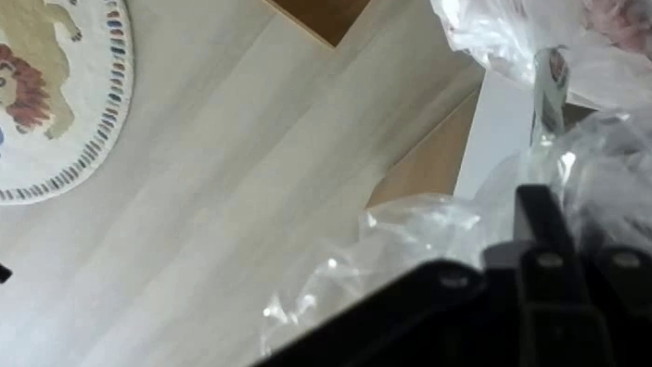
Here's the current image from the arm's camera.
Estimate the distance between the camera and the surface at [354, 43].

5.3 feet.

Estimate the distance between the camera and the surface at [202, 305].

7.4 feet.

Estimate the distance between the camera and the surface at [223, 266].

7.0 feet.

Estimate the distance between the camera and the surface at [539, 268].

0.4 feet.

